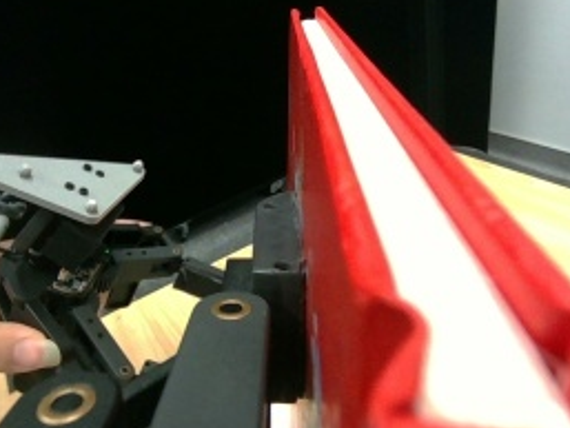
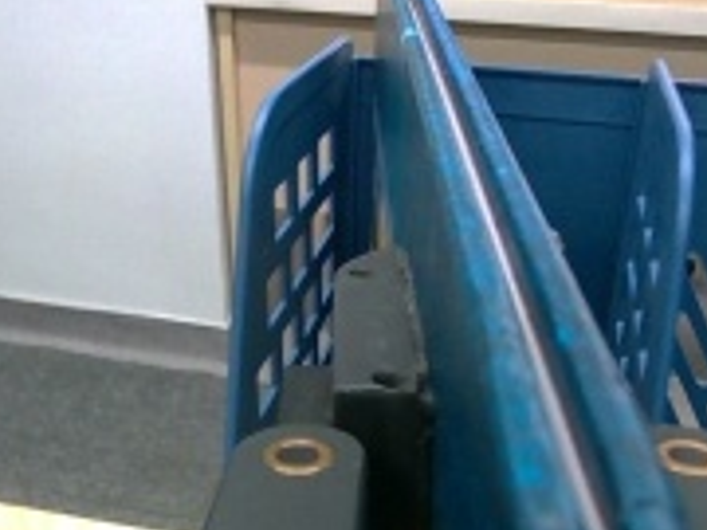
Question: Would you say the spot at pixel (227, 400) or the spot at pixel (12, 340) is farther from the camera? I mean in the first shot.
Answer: the spot at pixel (12, 340)

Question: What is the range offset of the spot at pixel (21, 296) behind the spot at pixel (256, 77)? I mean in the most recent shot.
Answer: around 29.1 centimetres

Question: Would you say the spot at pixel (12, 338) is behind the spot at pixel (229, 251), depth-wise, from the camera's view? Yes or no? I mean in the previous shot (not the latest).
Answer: no

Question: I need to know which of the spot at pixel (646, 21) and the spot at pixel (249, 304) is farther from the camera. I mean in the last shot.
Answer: the spot at pixel (646, 21)

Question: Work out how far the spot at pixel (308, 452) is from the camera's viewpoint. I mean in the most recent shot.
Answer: around 7.3 centimetres

